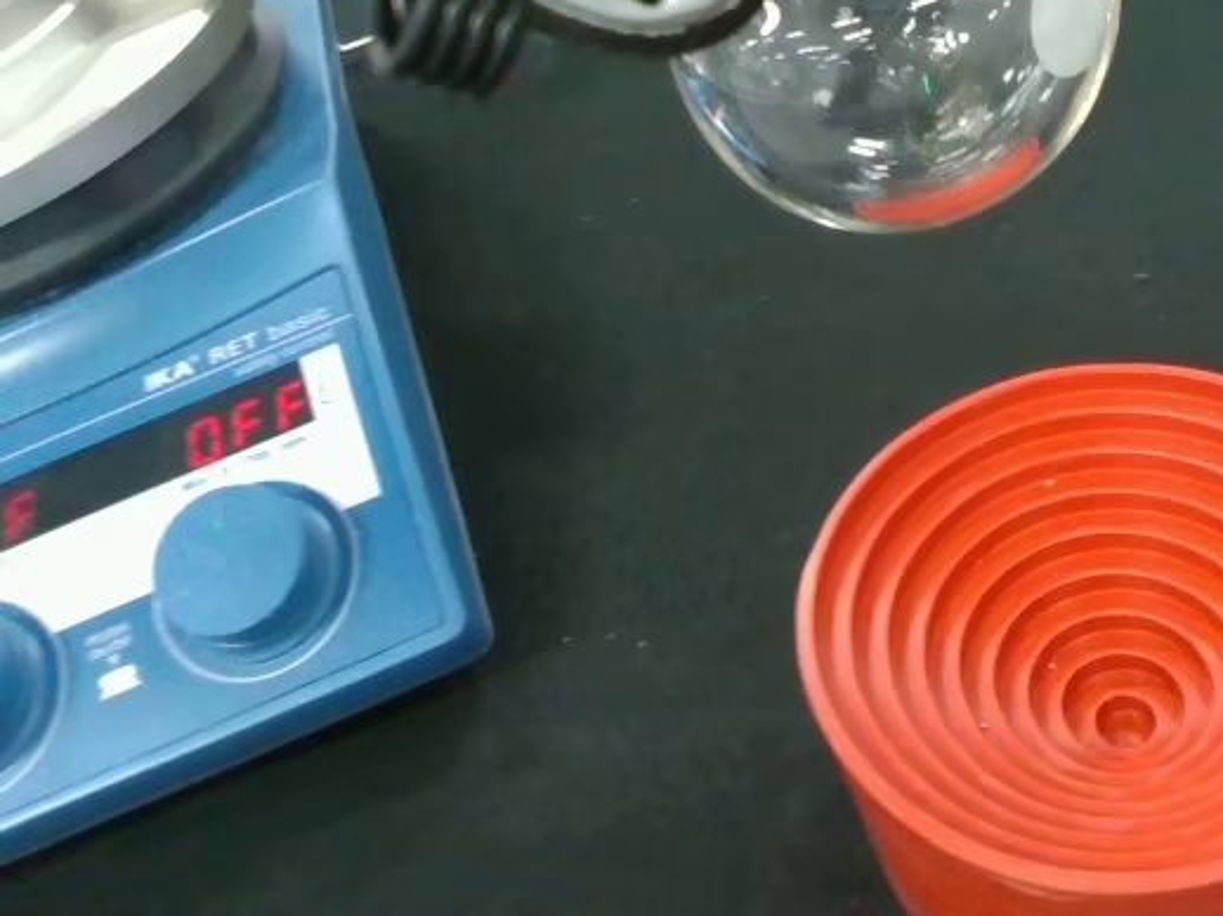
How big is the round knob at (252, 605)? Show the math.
Real size ≈ 3.7 cm
Opposite edges: (252, 487), (252, 674)
Size in pixels = 674 - 487 = 187 px
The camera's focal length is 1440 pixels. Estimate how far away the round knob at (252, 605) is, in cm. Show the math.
Depth = focal length * real size / size in pixels = 1440 * 3.7 / 187 = 28.5 cm
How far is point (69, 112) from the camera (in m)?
0.344
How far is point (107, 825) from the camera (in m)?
0.312
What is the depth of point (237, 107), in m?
0.368
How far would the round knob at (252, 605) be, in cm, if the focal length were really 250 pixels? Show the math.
Depth = focal length * real size / size in pixels = 250 * 3.7 / 187 = 4.9 cm
